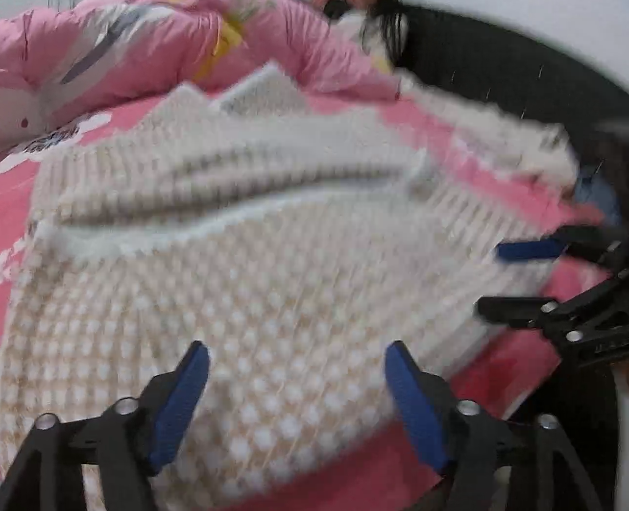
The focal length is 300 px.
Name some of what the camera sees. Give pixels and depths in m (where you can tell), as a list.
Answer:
- person (371,7)
- bunched pink duvet (155,40): 0.433 m

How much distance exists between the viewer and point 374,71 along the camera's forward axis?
0.66m

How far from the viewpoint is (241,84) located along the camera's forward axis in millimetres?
365

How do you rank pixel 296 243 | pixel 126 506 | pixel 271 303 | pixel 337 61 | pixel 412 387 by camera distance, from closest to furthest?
pixel 126 506, pixel 412 387, pixel 271 303, pixel 296 243, pixel 337 61

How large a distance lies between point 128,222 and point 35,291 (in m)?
0.08

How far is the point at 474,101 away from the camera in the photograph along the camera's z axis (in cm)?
78.4

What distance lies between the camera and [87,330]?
0.404ft

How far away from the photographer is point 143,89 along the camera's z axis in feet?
1.65

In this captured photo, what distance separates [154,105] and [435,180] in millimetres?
517

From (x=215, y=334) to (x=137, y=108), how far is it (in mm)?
538

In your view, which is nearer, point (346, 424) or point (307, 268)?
point (346, 424)

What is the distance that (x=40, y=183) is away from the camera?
0.17 meters

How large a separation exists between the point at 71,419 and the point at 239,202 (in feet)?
0.57

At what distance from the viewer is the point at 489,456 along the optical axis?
0.05m

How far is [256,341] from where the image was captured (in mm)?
141

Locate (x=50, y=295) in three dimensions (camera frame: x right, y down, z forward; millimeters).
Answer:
(-153, 21, 125)

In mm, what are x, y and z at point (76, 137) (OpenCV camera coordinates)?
(-391, -207, 359)
